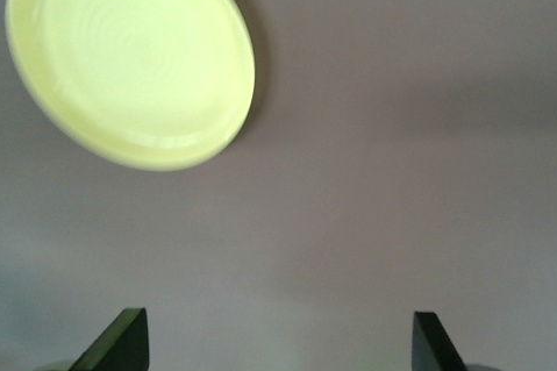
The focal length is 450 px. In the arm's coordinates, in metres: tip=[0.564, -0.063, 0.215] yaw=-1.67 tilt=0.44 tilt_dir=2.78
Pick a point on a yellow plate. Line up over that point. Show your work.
Yellow plate: at (131, 47)
Going straight down, the gripper lands at: (330, 91)
Error right in the image ≈ -0.153 m
Error up in the image ≈ 0.033 m
Image right, in the arm's axes = (cos(yaw), sin(yaw)) = (cos(-1.67), sin(-1.67)) = (-0.099, -0.995)
Image up, in the arm's axes = (-sin(yaw), cos(yaw)) = (0.995, -0.099)
Move = error right * image right + error up * image up = -0.153 * (-0.099, -0.995) + 0.033 * (0.995, -0.099) = (0.048, 0.149) m
Goal = tip + move = (0.564, -0.063) + (0.048, 0.149) = (0.612, 0.086) m
Length of the move = sqrt(0.048^2 + 0.149^2) = 0.157 m
Lined up to begin with (within 0.02 m)? 0.157 >= 0.02, so no
